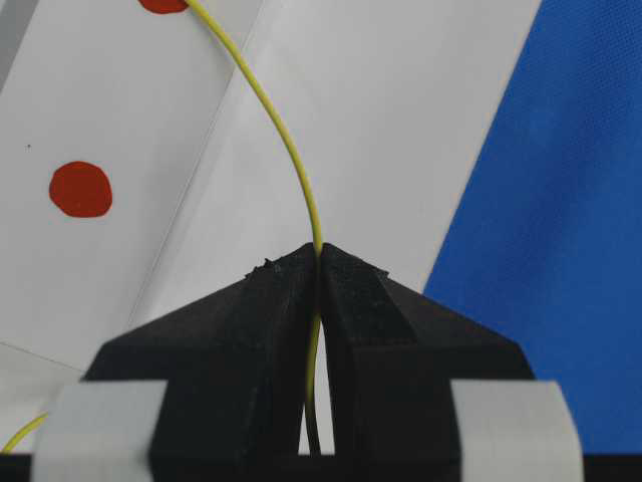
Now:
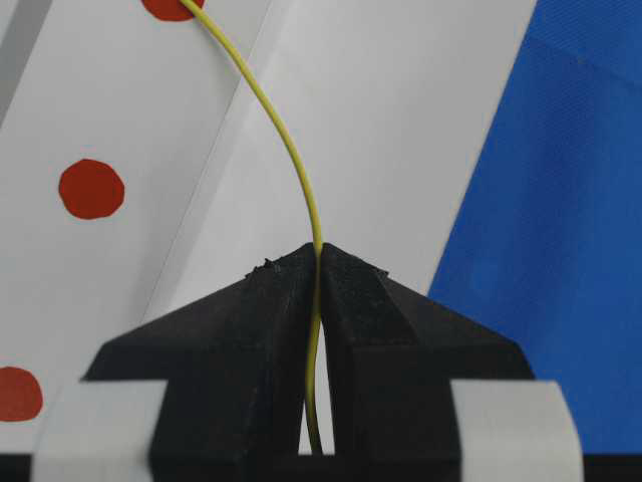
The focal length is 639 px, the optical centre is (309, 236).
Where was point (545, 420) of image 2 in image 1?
on the gripper
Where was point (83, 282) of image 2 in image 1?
[154, 80]
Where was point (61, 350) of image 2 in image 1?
[131, 148]
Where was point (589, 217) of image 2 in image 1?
out of view
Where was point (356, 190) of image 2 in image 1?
[420, 16]
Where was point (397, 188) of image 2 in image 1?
[460, 17]
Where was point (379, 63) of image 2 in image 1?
out of view
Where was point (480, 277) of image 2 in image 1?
[535, 123]
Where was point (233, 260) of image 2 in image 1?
[296, 79]
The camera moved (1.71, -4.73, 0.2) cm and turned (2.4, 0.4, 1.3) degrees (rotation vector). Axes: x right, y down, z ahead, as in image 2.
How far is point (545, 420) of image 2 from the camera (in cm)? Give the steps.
Match in image 1: it moves with the camera, so can't triangulate
Depth by eye ≈ 6.6 cm
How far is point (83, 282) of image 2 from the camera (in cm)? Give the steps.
Match in image 1: (154, 80)
Lens distortion: small
Without the rotation = (154, 80) rotated by (-2.4, -0.4, -1.3) degrees = (148, 111)
Parallax in y = 111 - 282 = -171 px
Pixels from centre = 111 - 236 = -125 px
Depth = (focal length * move down - pixels from centre * move ahead) / parallax = (639 * (-4.73) - (-125) * 0.2) / (-171) = (-3022.47 - (-25)) / (-171) = -2997.47 / (-171) = 17.5 cm
